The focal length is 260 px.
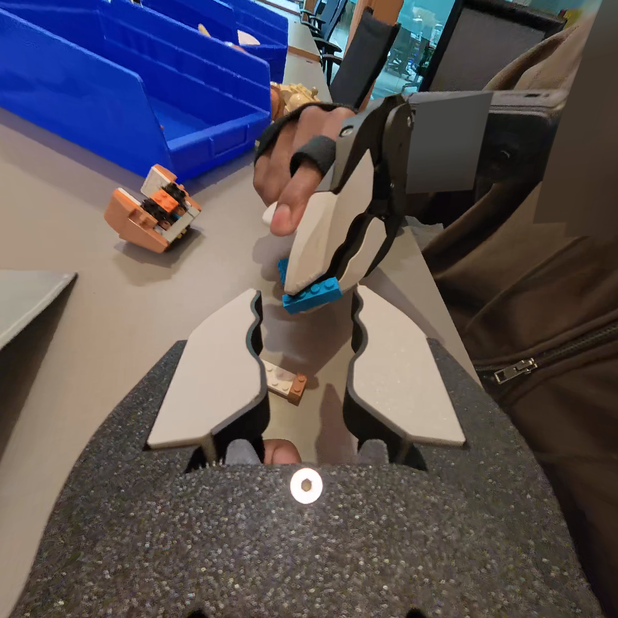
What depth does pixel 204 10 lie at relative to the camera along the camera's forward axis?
56.2 cm

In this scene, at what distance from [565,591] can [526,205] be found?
29.0 cm

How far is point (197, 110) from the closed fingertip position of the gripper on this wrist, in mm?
438

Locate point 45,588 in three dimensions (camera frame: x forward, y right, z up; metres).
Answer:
(0.041, -0.042, -0.044)

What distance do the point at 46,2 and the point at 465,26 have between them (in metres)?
0.827

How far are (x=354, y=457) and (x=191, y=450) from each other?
0.142m

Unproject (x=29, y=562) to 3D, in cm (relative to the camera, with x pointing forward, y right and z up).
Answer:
(11.3, -12.2, -11.0)

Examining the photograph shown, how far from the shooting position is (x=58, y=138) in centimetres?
30.0

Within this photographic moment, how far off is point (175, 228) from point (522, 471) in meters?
0.259

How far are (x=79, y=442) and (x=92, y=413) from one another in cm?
1.5

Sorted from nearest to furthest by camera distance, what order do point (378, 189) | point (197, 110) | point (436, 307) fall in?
point (378, 189), point (436, 307), point (197, 110)

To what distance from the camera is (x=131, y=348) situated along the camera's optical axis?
0.587ft

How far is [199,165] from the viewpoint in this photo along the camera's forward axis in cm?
30.3

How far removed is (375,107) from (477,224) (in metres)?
0.202

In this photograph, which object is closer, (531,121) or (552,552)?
(552,552)

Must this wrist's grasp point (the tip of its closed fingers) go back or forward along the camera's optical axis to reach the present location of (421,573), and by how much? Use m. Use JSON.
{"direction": "back", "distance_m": 0.104}

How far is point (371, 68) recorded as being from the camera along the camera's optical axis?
30.39 inches

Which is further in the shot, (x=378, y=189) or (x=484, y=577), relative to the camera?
(x=378, y=189)

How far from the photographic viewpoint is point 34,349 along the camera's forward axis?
163 millimetres

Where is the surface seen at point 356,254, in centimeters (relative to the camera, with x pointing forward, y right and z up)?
(16.3, 3.0, 3.4)

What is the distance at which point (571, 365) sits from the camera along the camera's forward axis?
0.185m

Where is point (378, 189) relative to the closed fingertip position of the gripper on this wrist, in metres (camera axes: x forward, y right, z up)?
(0.032, 0.048, 0.072)

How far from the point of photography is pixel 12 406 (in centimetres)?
14.4

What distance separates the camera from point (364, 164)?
0.147 meters

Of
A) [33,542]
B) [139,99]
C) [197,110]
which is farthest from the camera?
[197,110]

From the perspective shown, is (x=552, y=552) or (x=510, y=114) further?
(x=510, y=114)

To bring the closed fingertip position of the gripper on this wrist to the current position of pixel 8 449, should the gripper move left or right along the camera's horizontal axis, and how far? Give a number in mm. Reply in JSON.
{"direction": "left", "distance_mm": 153}
